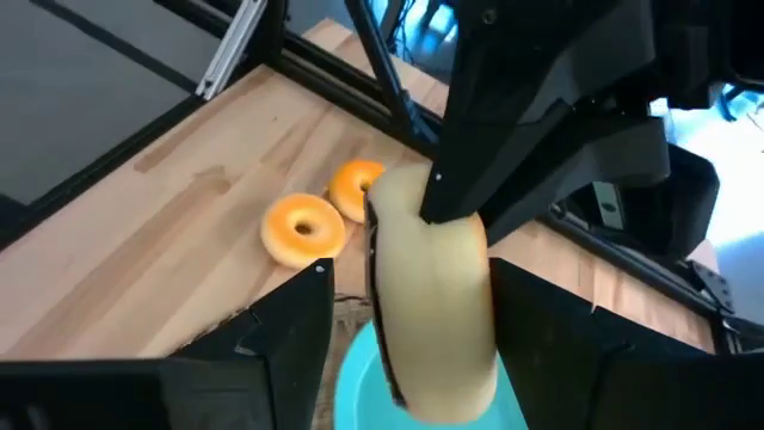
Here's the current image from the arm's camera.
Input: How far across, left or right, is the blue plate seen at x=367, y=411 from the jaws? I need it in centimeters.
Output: 2.2 cm left.
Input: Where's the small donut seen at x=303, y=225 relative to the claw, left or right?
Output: Left.
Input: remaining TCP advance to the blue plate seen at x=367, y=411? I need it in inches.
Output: Approx. 6.1 in.
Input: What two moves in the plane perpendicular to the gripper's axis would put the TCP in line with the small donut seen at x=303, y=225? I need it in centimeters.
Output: 9.0 cm left / 10.0 cm down.
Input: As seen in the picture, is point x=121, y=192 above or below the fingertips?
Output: Above.
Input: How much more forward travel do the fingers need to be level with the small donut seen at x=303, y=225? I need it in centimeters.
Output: Approx. 27.8 cm.
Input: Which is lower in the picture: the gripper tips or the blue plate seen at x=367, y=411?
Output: The blue plate seen at x=367, y=411.
